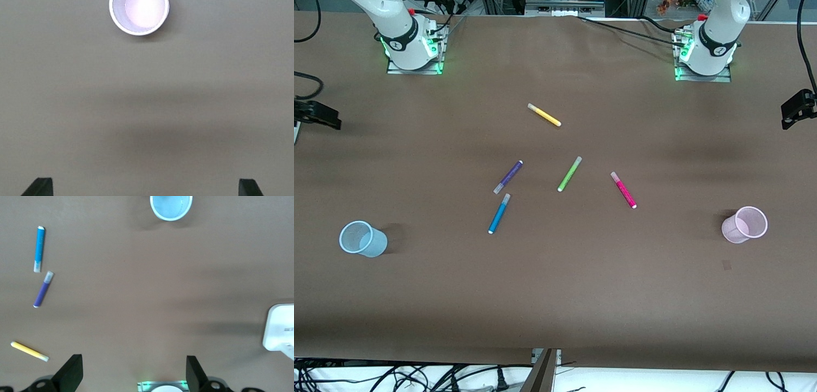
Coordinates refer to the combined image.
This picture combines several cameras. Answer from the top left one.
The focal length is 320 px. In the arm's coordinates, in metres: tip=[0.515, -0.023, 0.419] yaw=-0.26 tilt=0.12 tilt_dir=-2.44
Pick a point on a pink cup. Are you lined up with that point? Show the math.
Pink cup: pixel (138, 5)
Where the gripper would land: (176, 58)
Gap right in the picture ≈ -0.067 m
Gap up in the picture ≈ 0.098 m
Picture right, in the arm's axes = (cos(yaw), sin(yaw)) = (cos(-0.26), sin(-0.26)) = (0.966, -0.257)
Picture up, in the arm's axes = (-sin(yaw), cos(yaw)) = (0.257, 0.966)
Move = gap right · picture right + gap up · picture up = -0.067 · (0.966, -0.257) + 0.098 · (0.257, 0.966) = (-0.040, 0.112) m
New position = tip + move = (0.515, -0.023) + (-0.040, 0.112) = (0.475, 0.089) m
Distance to move = √((-0.040)² + 0.112²) = 0.119 m
Lined up (within 0.02 m)? 0.119 ≥ 0.02, so no
